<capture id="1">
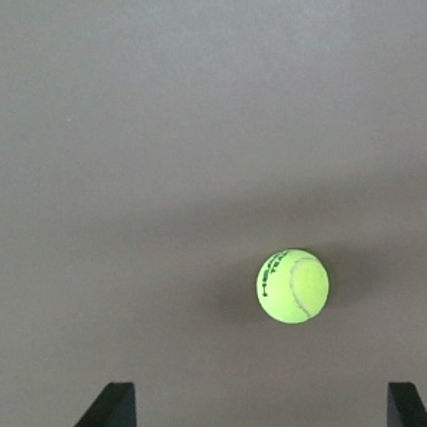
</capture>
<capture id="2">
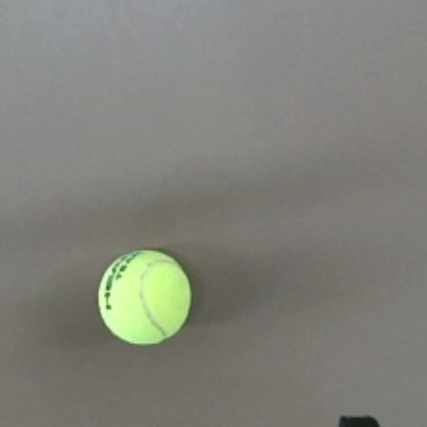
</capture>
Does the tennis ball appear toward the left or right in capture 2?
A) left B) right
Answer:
A)
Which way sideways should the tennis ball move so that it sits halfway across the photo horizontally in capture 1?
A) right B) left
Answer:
B)
